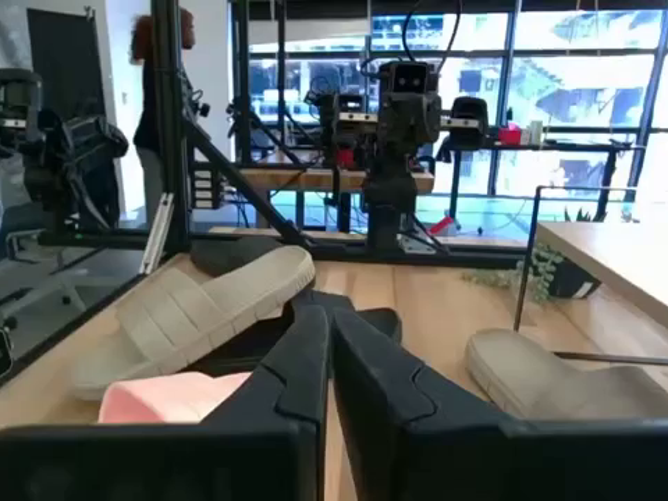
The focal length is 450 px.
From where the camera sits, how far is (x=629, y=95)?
12.594 feet

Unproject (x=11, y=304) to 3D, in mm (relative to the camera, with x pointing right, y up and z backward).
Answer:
(-1809, -301, -2387)

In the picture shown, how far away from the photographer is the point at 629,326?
58.0cm

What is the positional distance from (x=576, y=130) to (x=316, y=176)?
306.4cm

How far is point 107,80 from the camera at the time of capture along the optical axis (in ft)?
11.20

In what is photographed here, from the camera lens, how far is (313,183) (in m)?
1.90

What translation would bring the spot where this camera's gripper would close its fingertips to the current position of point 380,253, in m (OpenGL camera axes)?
(0.075, 0.013, -0.664)

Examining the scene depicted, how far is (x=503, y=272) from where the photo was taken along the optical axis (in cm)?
75.6

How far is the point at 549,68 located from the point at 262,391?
177.18 inches

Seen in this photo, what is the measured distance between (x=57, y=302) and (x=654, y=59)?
462.8 centimetres

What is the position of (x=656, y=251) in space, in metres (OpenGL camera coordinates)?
(0.251, -0.001, -0.374)

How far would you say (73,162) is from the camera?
2.473 feet

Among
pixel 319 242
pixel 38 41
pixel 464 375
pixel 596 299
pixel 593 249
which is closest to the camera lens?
pixel 593 249

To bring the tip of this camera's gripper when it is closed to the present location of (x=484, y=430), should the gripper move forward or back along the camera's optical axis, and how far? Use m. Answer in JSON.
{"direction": "back", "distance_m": 0.068}

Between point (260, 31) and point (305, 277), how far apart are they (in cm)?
400.2

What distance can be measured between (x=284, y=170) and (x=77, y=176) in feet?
4.06

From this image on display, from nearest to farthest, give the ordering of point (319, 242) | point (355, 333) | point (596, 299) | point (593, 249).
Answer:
1. point (355, 333)
2. point (593, 249)
3. point (596, 299)
4. point (319, 242)

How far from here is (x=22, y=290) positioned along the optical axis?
255.4 cm

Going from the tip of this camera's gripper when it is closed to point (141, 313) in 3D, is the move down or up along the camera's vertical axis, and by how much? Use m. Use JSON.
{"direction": "down", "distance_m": 0.037}

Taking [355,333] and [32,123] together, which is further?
[32,123]

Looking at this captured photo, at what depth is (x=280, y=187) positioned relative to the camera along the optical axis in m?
1.93

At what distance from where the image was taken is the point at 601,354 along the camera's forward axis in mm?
508

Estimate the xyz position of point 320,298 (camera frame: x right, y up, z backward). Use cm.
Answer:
(-1.5, -5.0, -47.0)

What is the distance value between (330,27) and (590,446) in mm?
4335

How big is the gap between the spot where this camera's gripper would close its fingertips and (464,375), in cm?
38.5

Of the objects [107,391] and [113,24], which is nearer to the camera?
[107,391]
